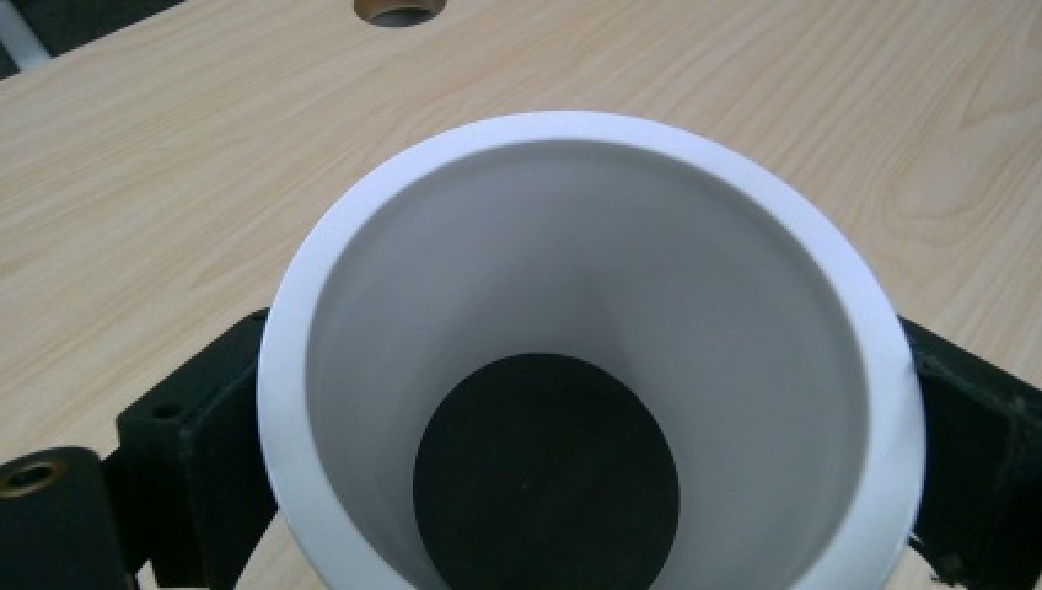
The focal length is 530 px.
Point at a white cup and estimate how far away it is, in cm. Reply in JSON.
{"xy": [704, 254], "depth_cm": 8.9}
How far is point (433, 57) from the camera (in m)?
0.258
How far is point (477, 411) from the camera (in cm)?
12.6
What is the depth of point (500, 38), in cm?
26.7
